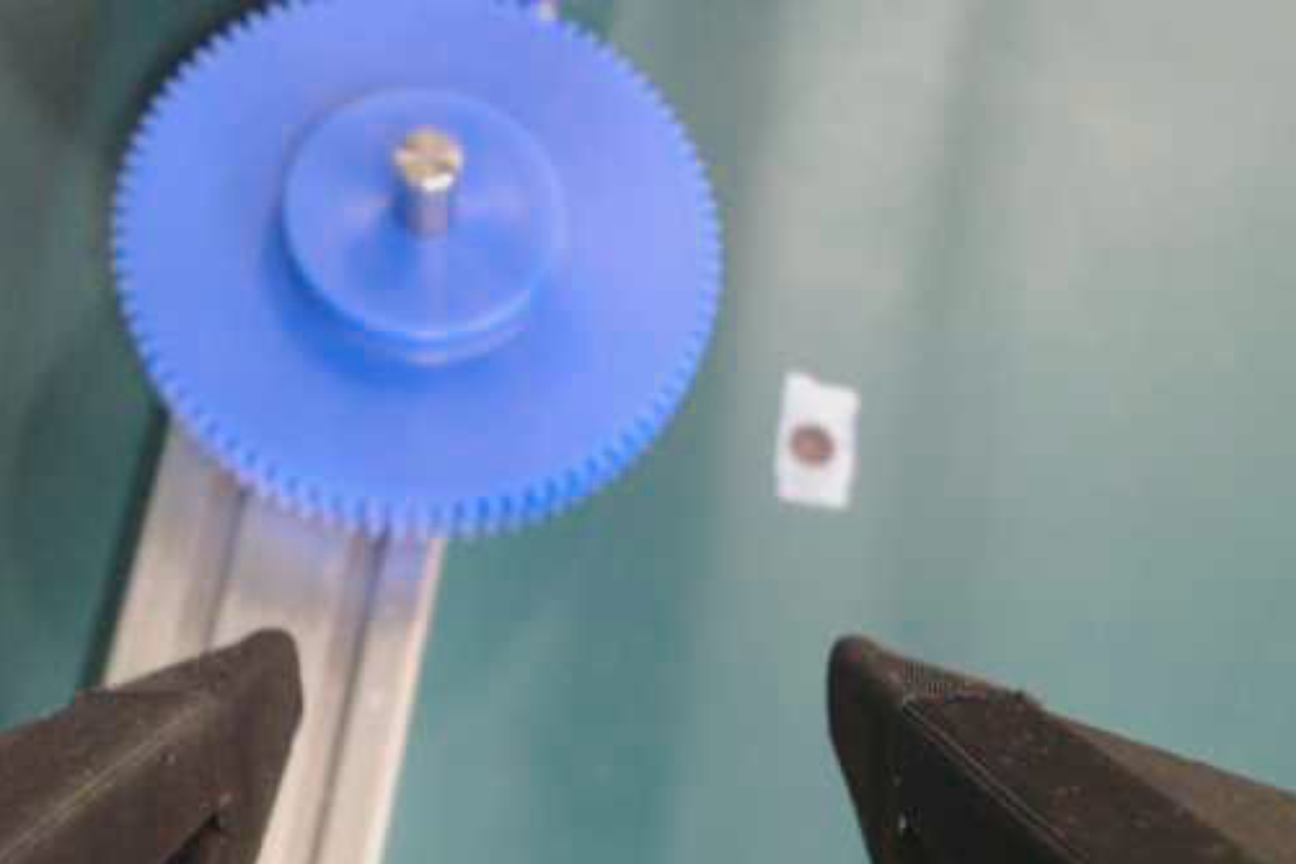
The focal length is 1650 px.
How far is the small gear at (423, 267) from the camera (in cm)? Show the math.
True size ≈ 12.1 cm
Edge pixels: (115, 267), (720, 267)
Size in the image = 720 − 115 = 605 px
Depth = focal length × true size ÷ size in the image = 1650 × 12.1 ÷ 605 = 33.0 cm
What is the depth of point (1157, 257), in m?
0.417
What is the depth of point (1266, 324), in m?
0.415
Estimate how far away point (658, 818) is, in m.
0.354
